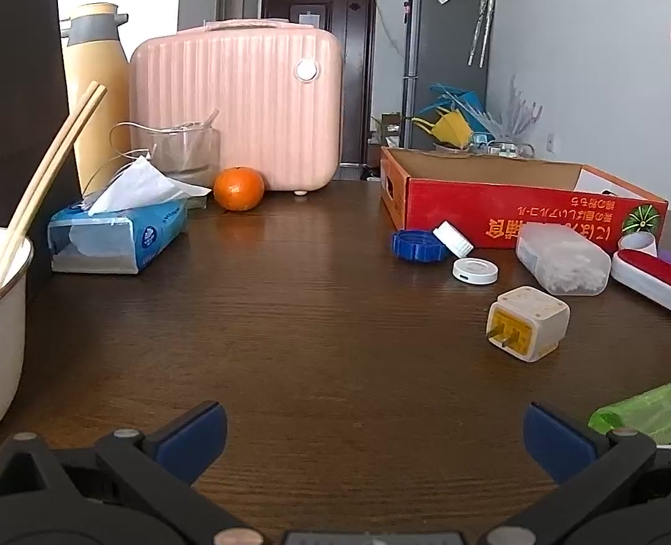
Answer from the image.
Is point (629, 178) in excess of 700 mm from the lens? Yes
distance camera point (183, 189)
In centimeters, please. That's 47.3 cm.
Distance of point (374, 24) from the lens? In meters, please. It's roughly 4.328 m from the lens.
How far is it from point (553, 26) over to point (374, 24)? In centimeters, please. About 297.5 cm apart.
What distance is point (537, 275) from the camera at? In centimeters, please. Looks like 38.4 cm.
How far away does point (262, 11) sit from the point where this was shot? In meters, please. The camera is 4.322 m from point (262, 11).
